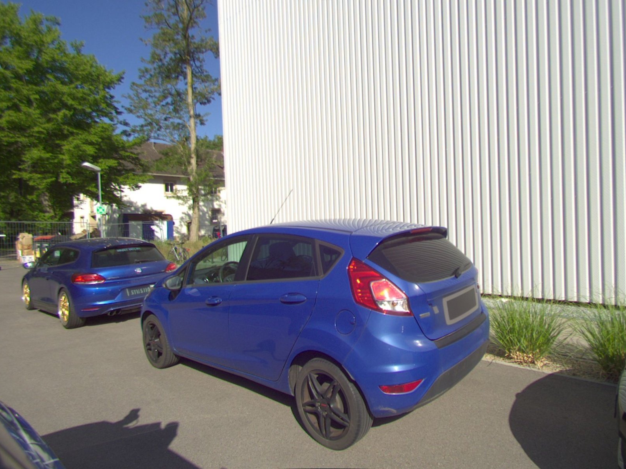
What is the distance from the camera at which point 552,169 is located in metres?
5.62

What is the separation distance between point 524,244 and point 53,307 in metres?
8.32

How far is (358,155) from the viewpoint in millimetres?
8047

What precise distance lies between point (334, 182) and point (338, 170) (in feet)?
0.86

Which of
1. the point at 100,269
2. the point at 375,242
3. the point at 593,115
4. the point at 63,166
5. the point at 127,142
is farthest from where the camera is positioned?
the point at 127,142

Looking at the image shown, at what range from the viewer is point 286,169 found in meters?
9.61

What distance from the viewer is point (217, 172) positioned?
48936 mm

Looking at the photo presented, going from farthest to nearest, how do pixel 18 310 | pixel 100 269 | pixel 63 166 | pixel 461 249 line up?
pixel 63 166
pixel 18 310
pixel 100 269
pixel 461 249

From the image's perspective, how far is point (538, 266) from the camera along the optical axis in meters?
5.62

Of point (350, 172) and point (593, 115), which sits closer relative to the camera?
point (593, 115)

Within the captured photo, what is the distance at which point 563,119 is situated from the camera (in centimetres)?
543

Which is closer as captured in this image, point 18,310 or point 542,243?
point 542,243

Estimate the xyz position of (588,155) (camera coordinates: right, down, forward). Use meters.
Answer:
(3.81, -1.06, 5.23)

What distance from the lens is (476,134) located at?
6.34m

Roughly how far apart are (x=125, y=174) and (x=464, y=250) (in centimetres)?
2614

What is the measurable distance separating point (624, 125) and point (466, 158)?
6.95 feet

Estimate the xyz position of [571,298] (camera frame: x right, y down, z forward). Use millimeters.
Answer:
(3666, 884, 5379)

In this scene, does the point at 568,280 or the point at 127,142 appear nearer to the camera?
the point at 568,280

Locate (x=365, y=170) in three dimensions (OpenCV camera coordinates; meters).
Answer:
(1.08, -1.27, 7.93)

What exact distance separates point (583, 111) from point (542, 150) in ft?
2.27

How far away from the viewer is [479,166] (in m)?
6.28

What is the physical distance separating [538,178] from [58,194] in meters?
27.0

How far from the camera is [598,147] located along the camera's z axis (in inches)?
202
